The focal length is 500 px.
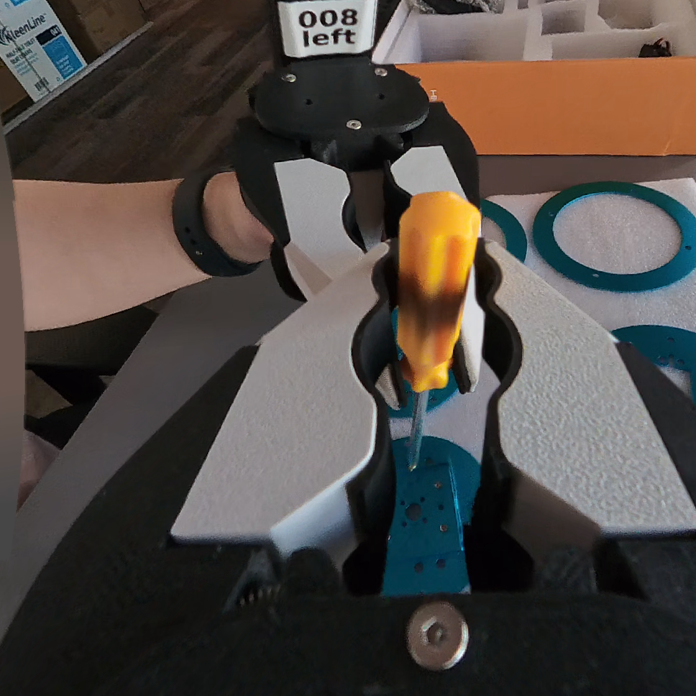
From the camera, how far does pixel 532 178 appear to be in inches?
15.40

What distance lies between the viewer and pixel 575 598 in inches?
2.08

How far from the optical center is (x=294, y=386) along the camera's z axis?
90mm

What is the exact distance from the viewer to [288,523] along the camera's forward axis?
70 millimetres

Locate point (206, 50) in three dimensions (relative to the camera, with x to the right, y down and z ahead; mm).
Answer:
(-730, -1605, 2690)

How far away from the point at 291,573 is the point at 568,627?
31mm

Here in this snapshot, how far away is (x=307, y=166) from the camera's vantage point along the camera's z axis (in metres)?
0.189

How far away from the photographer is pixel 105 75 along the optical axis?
2735mm

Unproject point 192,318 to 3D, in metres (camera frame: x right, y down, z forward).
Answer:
(-0.104, -0.025, 0.383)

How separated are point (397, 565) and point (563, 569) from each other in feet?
0.649

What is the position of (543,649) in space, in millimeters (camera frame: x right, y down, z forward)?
(20, 29, 50)

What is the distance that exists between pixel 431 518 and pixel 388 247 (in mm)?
168

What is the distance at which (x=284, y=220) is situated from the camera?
17.5 cm

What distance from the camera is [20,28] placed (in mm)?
2464

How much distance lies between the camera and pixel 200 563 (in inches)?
2.70

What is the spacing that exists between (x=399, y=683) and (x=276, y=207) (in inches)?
6.07
